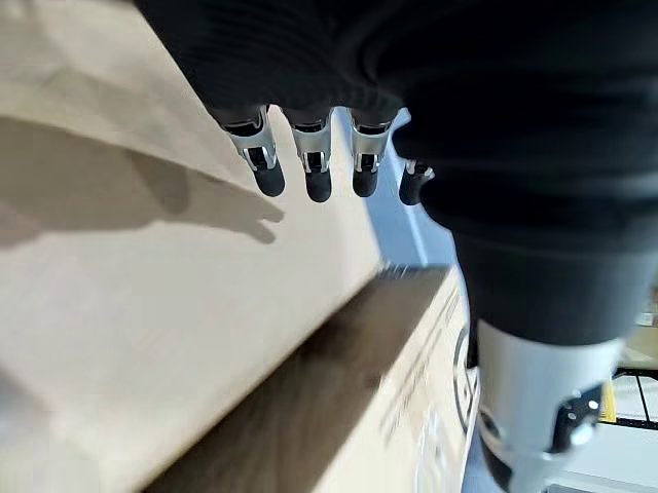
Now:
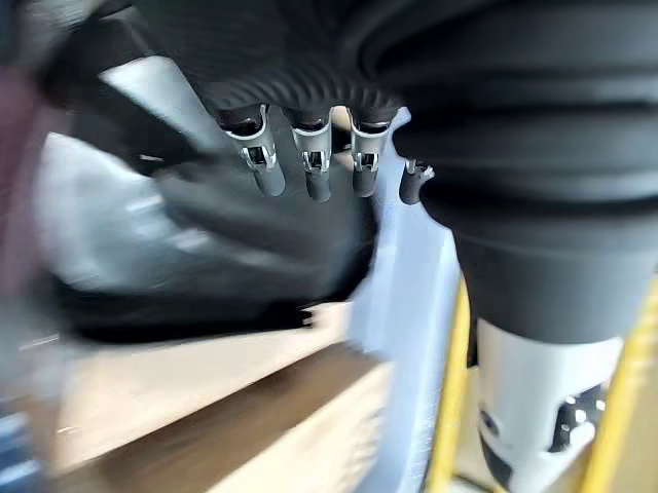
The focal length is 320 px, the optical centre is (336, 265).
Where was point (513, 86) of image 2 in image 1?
on the gripper
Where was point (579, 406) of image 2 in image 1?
on the gripper
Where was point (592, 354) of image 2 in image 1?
on the gripper
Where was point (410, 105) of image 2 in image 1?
on the gripper
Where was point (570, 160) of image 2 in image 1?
on the gripper
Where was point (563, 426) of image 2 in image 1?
on the gripper
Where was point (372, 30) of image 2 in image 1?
on the gripper
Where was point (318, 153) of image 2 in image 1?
on the gripper
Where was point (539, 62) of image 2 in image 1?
on the gripper
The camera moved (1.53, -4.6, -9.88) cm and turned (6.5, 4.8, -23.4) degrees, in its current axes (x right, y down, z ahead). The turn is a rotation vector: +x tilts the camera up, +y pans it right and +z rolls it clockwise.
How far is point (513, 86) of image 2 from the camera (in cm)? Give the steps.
In image 1: it moves with the camera, so can't triangulate
Estimated depth ≈ 4.7 cm
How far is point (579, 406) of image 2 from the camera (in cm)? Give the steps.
In image 1: it moves with the camera, so can't triangulate
Estimated depth ≈ 6.2 cm
